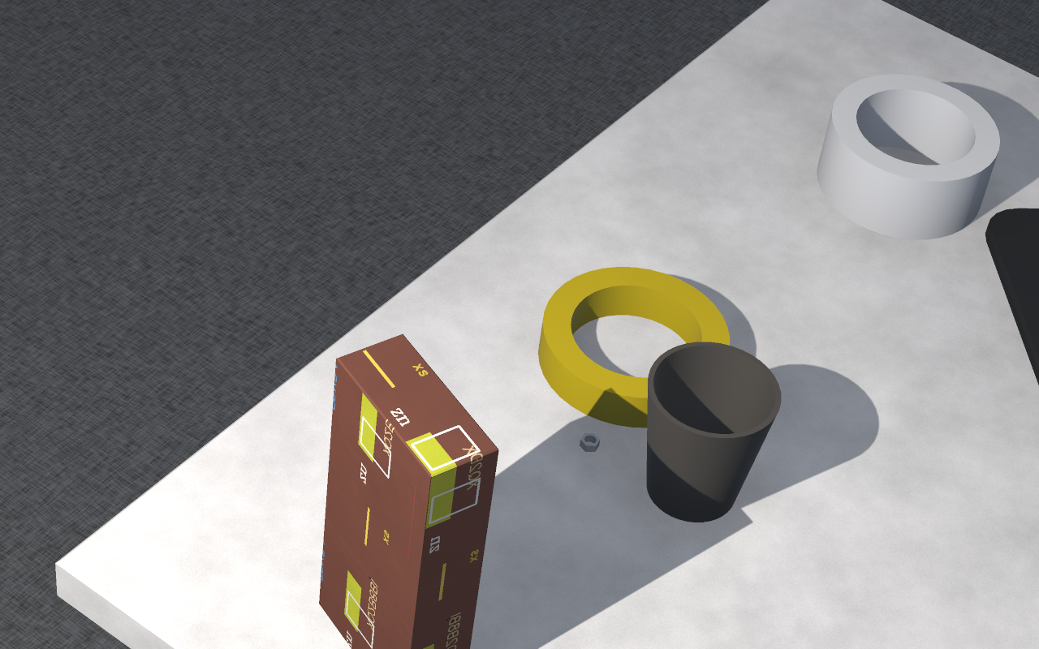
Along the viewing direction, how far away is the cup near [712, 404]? approximately 123 cm
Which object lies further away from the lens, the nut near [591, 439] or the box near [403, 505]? the nut
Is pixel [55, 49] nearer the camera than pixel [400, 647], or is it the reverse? pixel [400, 647]
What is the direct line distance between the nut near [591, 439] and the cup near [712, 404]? approximately 7 cm
